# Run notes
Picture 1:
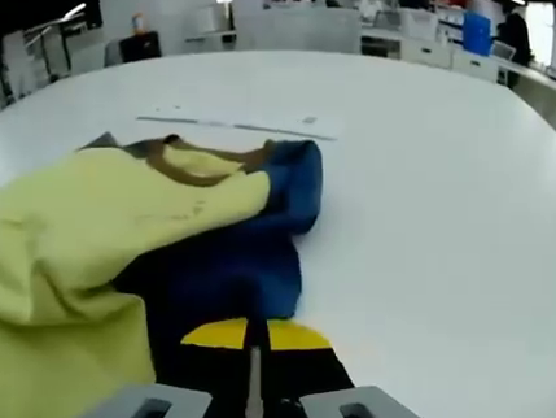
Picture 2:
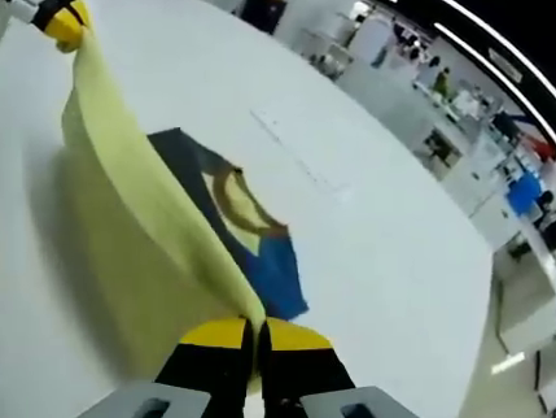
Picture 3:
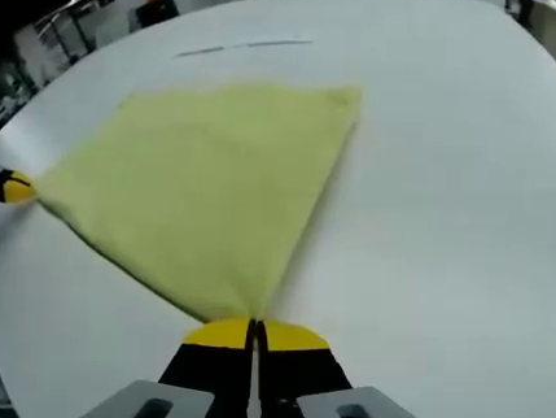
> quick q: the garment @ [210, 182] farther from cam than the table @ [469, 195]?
yes
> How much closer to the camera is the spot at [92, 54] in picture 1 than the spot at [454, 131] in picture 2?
101.0 cm
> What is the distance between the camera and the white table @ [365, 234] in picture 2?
~46.8 cm
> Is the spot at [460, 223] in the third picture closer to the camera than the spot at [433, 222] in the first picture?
yes
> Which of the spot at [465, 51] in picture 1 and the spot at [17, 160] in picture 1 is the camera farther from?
the spot at [465, 51] in picture 1
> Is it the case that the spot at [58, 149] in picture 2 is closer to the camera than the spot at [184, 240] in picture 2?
no
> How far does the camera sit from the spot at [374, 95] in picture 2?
~102.4 cm
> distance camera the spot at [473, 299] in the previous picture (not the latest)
~50.4 cm
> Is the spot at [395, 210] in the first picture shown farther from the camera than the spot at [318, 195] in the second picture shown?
no
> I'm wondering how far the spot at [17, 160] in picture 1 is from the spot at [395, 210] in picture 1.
~53.1 cm
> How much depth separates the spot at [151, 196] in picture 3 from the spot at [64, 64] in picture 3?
~326.8 cm
